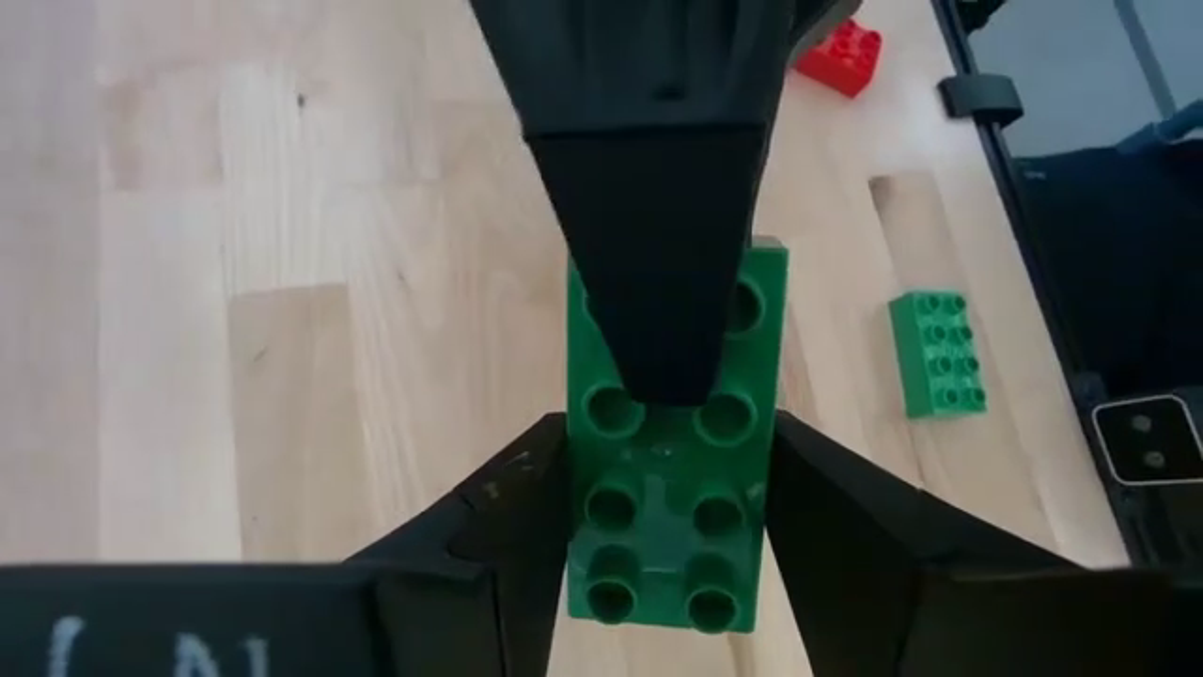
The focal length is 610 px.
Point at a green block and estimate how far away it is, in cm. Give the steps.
Position in the image: (670, 461)
Opposite edges: (568, 422), (771, 437)
Size in the image = sqrt((771 - 568)**2 + (437 - 422)**2) = 204 px
Physical size ~ 3.1 cm
Depth = focal length * physical size / size in the image = 610 * 3.1 / 204 = 9.3 cm
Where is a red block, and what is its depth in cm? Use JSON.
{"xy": [837, 62], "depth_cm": 34.0}
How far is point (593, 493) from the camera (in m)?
0.095
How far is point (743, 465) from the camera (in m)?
0.093
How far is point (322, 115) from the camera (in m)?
0.281
